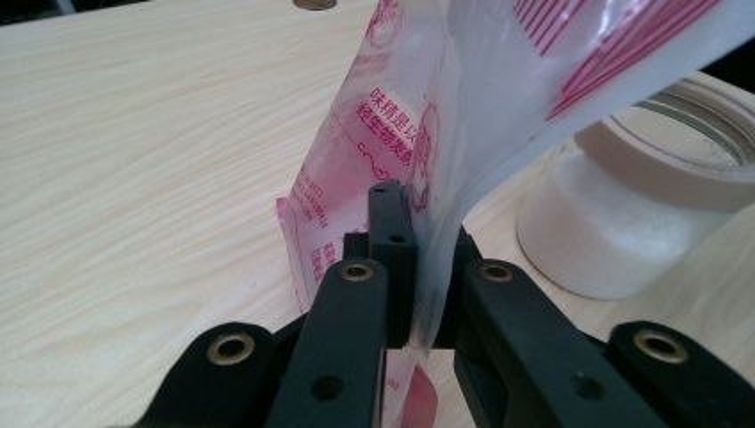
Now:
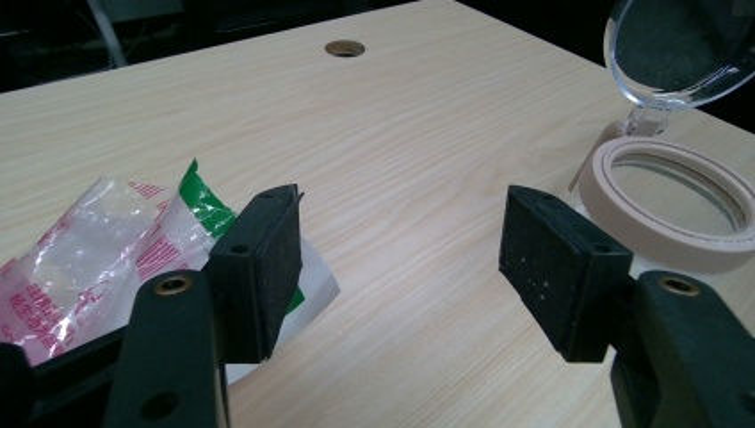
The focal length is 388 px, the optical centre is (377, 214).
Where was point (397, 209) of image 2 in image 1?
hidden
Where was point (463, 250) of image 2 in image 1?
hidden
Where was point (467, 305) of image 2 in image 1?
hidden
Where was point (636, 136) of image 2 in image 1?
hidden
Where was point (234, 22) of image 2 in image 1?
out of view
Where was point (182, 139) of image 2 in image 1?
[128, 93]
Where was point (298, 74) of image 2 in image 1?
[262, 26]
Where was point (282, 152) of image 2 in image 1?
[242, 106]
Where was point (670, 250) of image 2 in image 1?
[677, 184]
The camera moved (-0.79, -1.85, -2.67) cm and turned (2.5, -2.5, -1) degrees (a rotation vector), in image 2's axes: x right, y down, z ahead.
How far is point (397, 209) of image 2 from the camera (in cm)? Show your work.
Same point in image 1: hidden, so can't triangulate
Depth ≈ 29.2 cm
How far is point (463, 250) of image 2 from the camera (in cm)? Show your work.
Same point in image 1: hidden, so can't triangulate
Depth ≈ 26.8 cm
